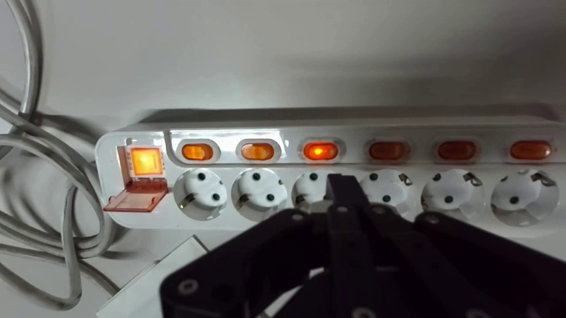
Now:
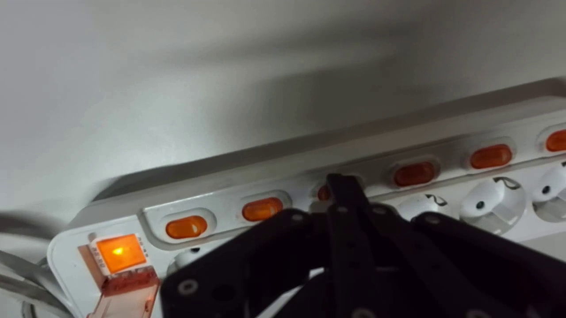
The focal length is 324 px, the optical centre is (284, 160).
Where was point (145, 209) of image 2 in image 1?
[171, 130]
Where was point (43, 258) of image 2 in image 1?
[93, 157]
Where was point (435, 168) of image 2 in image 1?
[406, 149]
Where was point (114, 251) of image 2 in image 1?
[141, 158]
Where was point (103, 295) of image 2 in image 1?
[125, 190]
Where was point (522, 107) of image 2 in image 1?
[501, 118]
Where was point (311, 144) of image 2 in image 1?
[313, 116]
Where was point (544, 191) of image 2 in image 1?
[511, 201]
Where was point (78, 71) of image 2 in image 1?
[151, 21]
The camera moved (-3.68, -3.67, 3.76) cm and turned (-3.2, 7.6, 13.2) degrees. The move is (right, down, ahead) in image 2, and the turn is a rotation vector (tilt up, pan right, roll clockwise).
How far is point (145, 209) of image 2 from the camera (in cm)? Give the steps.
Same point in image 1: (171, 130)
Lens distortion: small
Without the rotation = (171, 130) rotated by (3.2, -7.6, -13.2) degrees = (113, 143)
Parallax in y = 143 - 209 = -66 px
Pixels from centre = 143 - 160 = -17 px
Depth = (focal length * move down - pixels from centre * move ahead) / parallax = (324 * (-3.67) - (-17) * 3.76) / (-66) = (-1189.08 - (-63.92)) / (-66) = -1125.16 / (-66) = 17.0 cm
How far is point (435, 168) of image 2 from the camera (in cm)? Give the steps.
Same point in image 1: (406, 149)
Lens distortion: small
Without the rotation = (406, 149) rotated by (3.2, -7.6, -13.2) degrees = (352, 110)
Parallax in x = 352 - 435 = -83 px
Pixels from centre = 352 - 284 = 68 px
Depth = (focal length * move right - pixels from centre * move ahead) / parallax = (324 * (-3.68) - 68 * 3.76) / (-83) = (-1192.32 - 255.68) / (-83) = -1448 / (-83) = 17.4 cm
